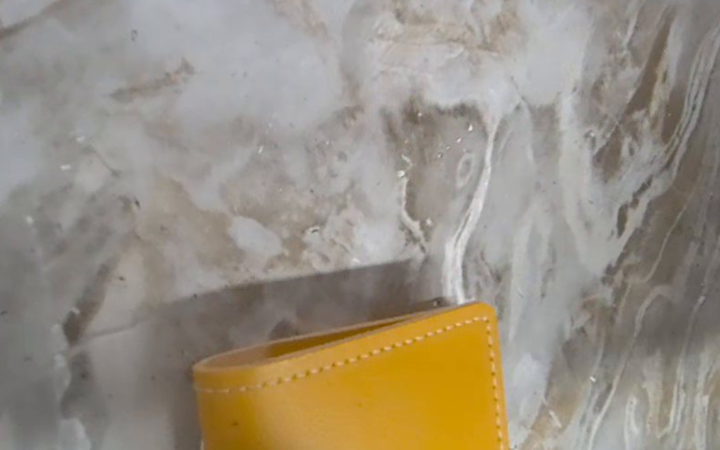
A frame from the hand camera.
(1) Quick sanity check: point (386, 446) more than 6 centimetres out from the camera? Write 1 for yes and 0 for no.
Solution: 1
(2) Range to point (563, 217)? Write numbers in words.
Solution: nineteen centimetres
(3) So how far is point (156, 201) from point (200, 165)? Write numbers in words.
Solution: one centimetre
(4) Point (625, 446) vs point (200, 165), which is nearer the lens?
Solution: point (200, 165)
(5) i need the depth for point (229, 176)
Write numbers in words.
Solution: thirteen centimetres
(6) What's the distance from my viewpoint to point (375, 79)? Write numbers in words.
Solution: fifteen centimetres
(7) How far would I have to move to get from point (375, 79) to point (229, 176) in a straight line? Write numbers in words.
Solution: five centimetres
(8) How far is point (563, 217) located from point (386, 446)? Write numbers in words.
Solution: ten centimetres
